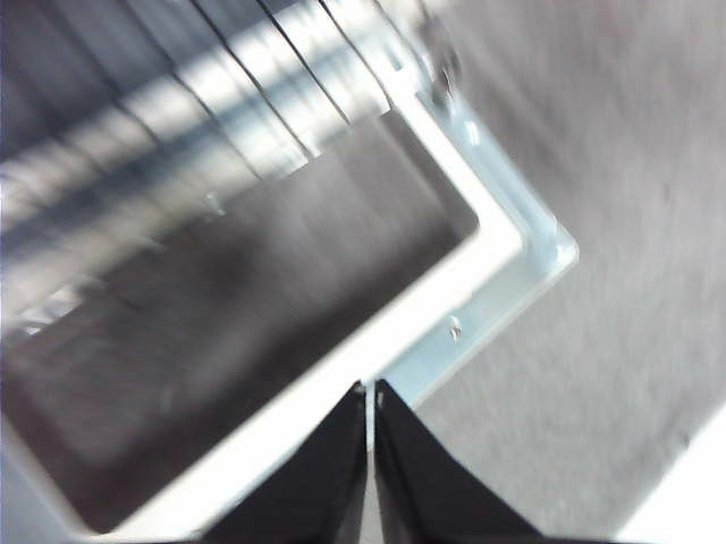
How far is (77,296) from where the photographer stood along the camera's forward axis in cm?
24.8

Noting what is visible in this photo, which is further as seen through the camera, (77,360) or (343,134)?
(343,134)

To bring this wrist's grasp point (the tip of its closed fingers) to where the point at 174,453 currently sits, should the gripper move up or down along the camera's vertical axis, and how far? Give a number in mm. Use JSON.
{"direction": "down", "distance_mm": 59}

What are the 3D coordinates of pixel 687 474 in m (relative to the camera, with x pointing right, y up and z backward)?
(0.196, -0.125, -0.319)

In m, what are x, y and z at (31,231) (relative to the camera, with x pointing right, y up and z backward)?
(-0.162, 0.020, -0.247)

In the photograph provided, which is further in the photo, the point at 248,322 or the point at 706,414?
the point at 706,414

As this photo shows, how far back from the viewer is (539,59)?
35.8 cm

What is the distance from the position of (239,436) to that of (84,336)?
0.094 m

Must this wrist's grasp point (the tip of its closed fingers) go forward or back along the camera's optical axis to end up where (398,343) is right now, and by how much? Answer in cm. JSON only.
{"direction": "forward", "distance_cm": 11.0}

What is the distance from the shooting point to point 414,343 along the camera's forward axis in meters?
0.245

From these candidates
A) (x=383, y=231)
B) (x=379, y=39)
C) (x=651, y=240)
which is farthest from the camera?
(x=651, y=240)

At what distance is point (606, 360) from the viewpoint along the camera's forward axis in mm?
322

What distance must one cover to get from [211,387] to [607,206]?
0.274 meters

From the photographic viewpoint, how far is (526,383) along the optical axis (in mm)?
304

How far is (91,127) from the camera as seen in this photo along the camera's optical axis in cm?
25.9

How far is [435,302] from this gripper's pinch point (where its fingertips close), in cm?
12.5

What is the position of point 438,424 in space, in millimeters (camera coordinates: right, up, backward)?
(37, -84, -284)

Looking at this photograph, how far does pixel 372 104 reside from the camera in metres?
0.312

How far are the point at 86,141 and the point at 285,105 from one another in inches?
4.09

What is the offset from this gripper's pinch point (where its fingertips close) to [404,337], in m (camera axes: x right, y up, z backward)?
(0.016, -0.004, -0.112)

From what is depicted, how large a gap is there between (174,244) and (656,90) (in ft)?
1.162

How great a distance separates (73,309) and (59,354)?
0.069ft

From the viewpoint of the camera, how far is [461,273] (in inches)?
10.26

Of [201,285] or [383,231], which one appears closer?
[201,285]

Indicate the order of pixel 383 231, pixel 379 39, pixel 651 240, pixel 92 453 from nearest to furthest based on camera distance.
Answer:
pixel 92 453 → pixel 383 231 → pixel 379 39 → pixel 651 240

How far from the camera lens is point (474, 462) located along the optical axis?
284 millimetres

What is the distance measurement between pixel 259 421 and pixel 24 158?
17.0 cm
